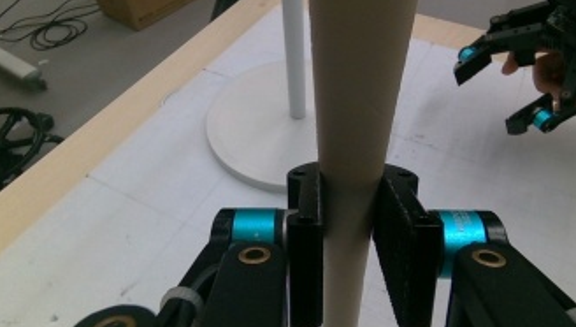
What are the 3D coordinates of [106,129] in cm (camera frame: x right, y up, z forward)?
(-22.1, 4.1, 48.1)

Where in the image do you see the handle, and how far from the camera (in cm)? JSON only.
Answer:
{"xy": [360, 99], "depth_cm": 7.6}

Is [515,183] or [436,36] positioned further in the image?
[436,36]

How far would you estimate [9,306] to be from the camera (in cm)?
32.2

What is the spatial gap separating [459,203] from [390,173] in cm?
30.0

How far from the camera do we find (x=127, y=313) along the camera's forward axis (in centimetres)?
5.8

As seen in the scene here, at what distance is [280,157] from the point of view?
1.303ft

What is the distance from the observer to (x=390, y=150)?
0.409 metres

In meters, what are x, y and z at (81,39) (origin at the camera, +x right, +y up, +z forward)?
(-0.894, 0.537, 1.730)

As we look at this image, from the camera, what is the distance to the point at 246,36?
0.567m

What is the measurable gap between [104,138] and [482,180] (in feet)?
1.409

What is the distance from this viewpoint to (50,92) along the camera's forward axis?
1506 millimetres

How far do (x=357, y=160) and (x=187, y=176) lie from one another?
0.336m

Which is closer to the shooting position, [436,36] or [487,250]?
[487,250]

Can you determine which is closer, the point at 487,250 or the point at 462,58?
the point at 487,250

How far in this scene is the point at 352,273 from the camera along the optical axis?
12.7 cm

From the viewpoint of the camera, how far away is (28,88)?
152.6 centimetres

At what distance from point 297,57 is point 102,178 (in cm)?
23.5
